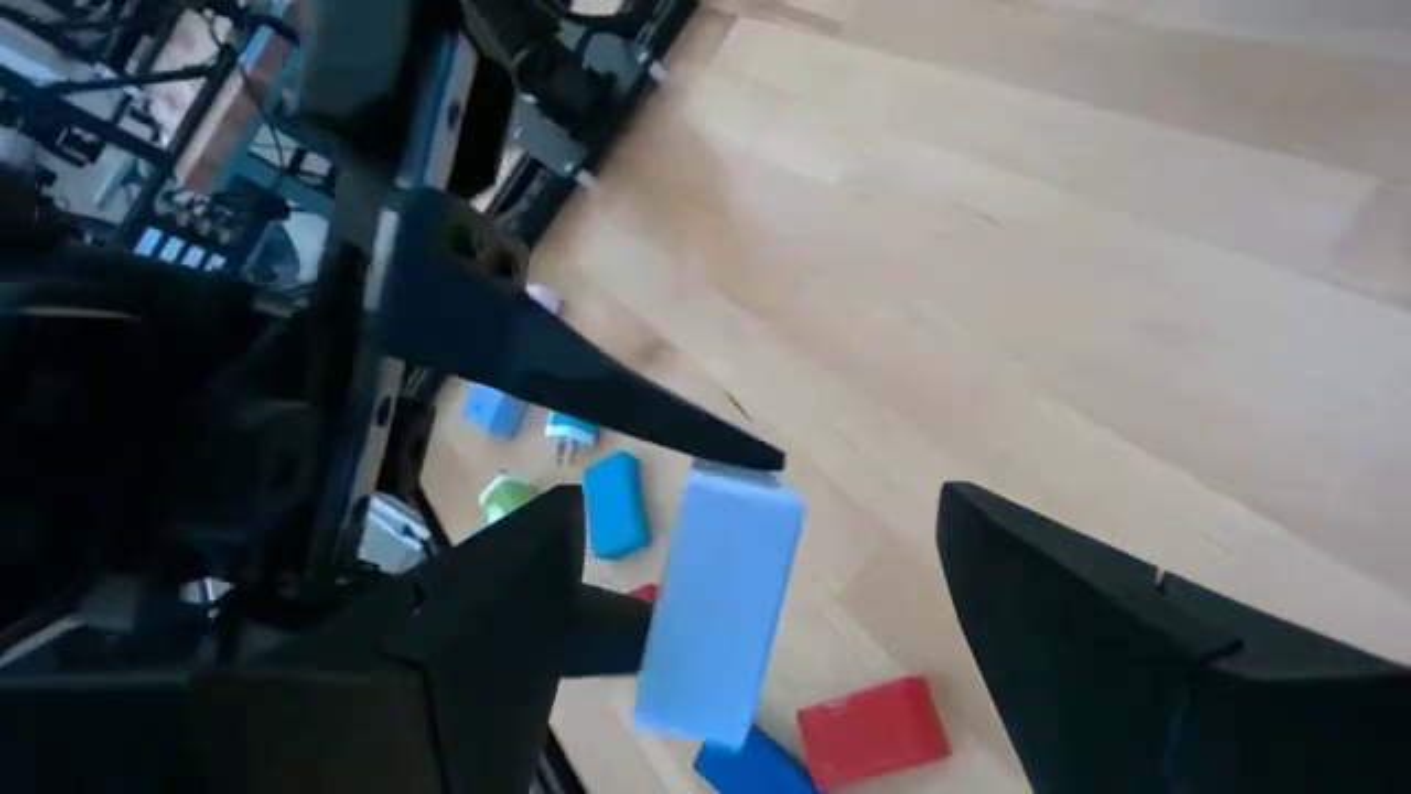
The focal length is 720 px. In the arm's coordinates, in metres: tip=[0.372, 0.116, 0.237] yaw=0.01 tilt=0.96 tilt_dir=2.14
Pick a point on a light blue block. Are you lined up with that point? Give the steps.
Light blue block: at (737, 530)
Going straight down, the gripper lands at: (772, 515)
Gap right in the picture ≈ 0.002 m
Gap up in the picture ≈ -0.004 m
Picture right, in the arm's axes = (cos(yaw), sin(yaw)) = (cos(0.01), sin(0.01)) = (1.000, 0.010)
Picture up, in the arm's axes = (-sin(yaw), cos(yaw)) = (-0.010, 1.000)
Move = gap right × picture right + gap up × picture up = 0.002 × (1.000, 0.010) + (-0.004) × (-0.010, 1.000) = (0.002, -0.004) m
Goal = tip + move = (0.372, 0.116) + (0.002, -0.004) = (0.374, 0.112) m
Length of the move = √(0.002² + (-0.004)²) = 0.004 m
Lined up (within 0.02 m)? 0.004 < 0.02, so yes
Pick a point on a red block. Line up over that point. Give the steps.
Red block: at (874, 735)
Going straight down, the gripper lands at: (772, 515)
Gap right in the picture ≈ -0.097 m (measured parallel to the ground, though from here the point appears right of the landing spot)
Gap up in the picture ≈ -0.040 m
Picture right, in the arm's axes = (cos(yaw), sin(yaw)) = (cos(0.01), sin(0.01)) = (1.000, 0.010)
Picture up, in the arm's axes = (-sin(yaw), cos(yaw)) = (-0.010, 1.000)
Move = gap right × picture right + gap up × picture up = -0.097 × (1.000, 0.010) + (-0.040) × (-0.010, 1.000) = (-0.097, -0.041) m
Goal = tip + move = (0.372, 0.116) + (-0.097, -0.041) = (0.275, 0.075) m
Length of the move = √((-0.097)² + (-0.041)²) = 0.105 m
Lined up before the move (within 0.02 m)? 0.105 ≥ 0.02, so no
